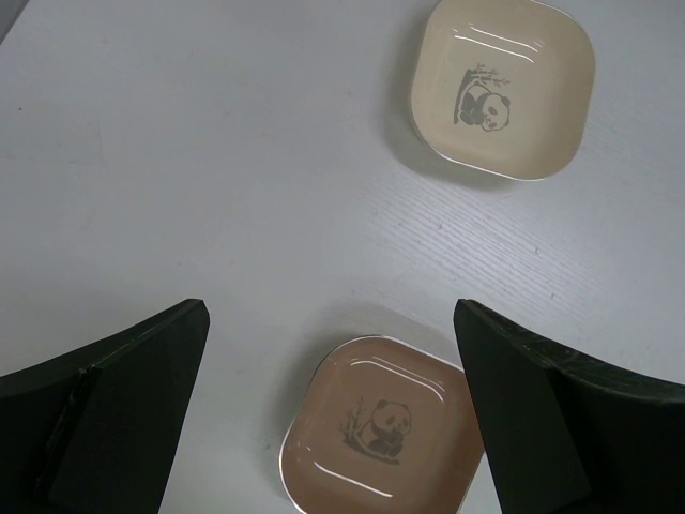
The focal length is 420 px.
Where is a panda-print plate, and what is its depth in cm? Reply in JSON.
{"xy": [505, 75], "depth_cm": 35.4}
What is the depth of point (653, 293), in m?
0.37
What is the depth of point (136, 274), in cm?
32.1
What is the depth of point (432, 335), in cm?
34.5
